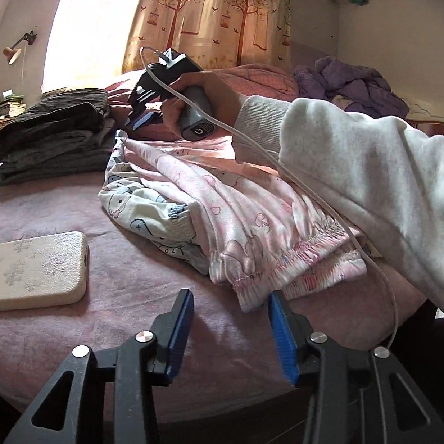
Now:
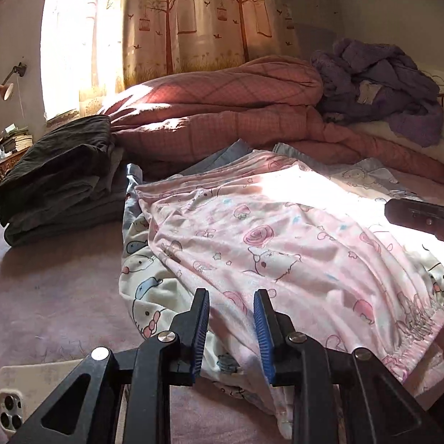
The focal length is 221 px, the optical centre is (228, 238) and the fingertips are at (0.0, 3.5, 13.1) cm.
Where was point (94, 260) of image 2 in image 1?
[76, 188]
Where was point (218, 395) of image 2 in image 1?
[162, 257]
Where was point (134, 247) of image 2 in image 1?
[113, 179]
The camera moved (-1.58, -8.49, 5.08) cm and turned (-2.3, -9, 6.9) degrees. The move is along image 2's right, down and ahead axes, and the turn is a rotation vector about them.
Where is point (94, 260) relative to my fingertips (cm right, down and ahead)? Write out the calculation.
Match in image 1: (76, 188)
Lens distortion: too large to triangulate
Depth by eye ≈ 23.5 cm
Right of the camera ≈ -16.6 cm
Down from the camera ≈ 2.8 cm
Offset = (right, down, depth) − fingertips = (-16.6, 2.8, 23.5) − (0.0, 3.5, 13.1) = (-16.6, -0.7, 10.4) cm
Between the fingers? no
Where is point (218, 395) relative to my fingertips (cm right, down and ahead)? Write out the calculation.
Match in image 1: (162, 257)
Lens distortion: too large to triangulate
Depth by eye ≈ 11.1 cm
Right of the camera ≈ -0.6 cm
Down from the camera ≈ 9.7 cm
Offset = (right, down, depth) − fingertips = (-0.6, 9.7, 11.1) − (0.0, 3.5, 13.1) = (-0.6, 6.2, -2.0) cm
Between the fingers? no
